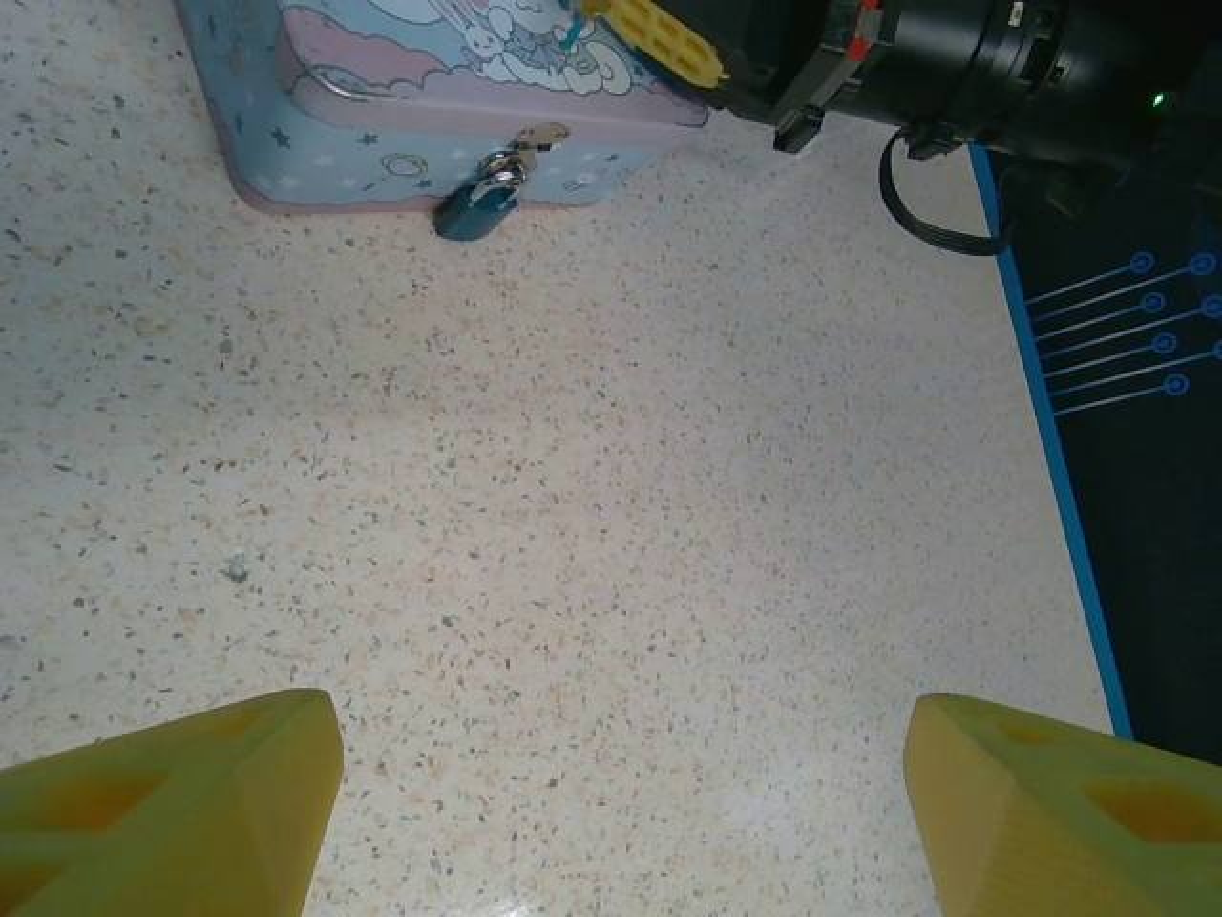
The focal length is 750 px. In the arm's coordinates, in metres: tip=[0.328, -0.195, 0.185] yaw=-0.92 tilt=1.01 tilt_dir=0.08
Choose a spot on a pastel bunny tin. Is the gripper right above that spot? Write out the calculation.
Pastel bunny tin: pixel (346, 104)
Where the gripper would land: (248, 712)
Offset right in the picture ≈ -0.018 m, ignoring height (the point only appears right of the landing spot because of the viewpoint)
Offset up in the picture ≈ 0.161 m
Picture right, in the arm's axes = (cos(yaw), sin(yaw)) = (cos(-0.92), sin(-0.92)) = (0.606, -0.796)
Picture up, in the arm's axes = (-sin(yaw), cos(yaw)) = (0.796, 0.606)
Move = offset right × picture right + offset up × picture up = -0.018 × (0.606, -0.796) + 0.161 × (0.796, 0.606) = (0.117, 0.112) m
New position = tip + move = (0.328, -0.195) + (0.117, 0.112) = (0.445, -0.083) m
Distance to move = √(0.117² + 0.112²) = 0.162 m
Lined up (within 0.02 m)? 0.162 ≥ 0.02, so no
